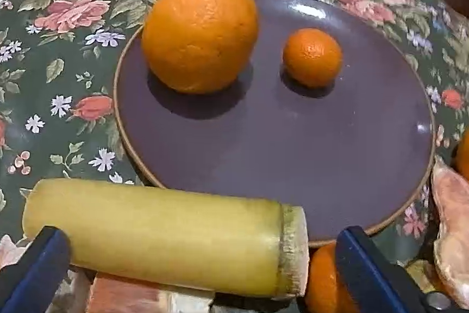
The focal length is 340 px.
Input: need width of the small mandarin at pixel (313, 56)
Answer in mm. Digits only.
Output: 37
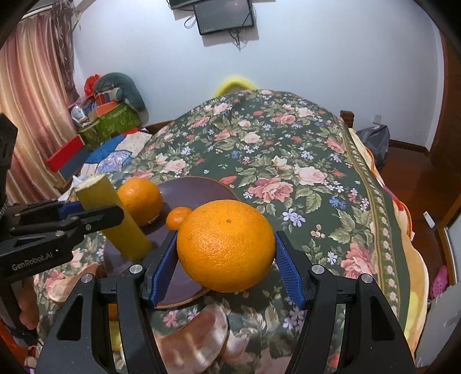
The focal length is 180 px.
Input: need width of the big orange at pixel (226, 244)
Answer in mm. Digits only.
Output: 58
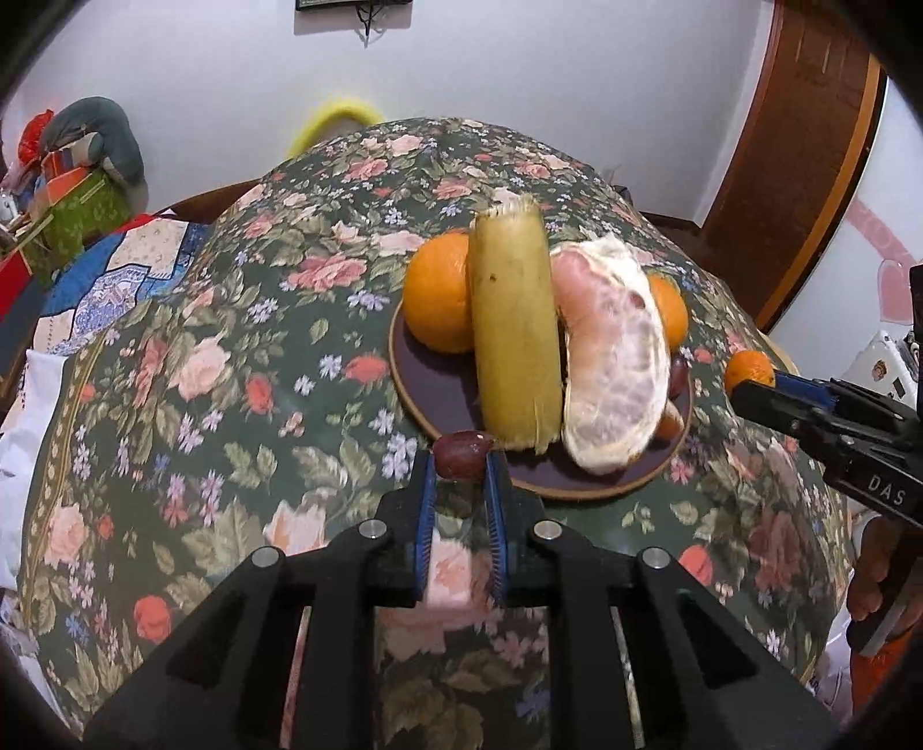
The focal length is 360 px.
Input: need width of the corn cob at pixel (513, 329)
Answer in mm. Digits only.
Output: 35
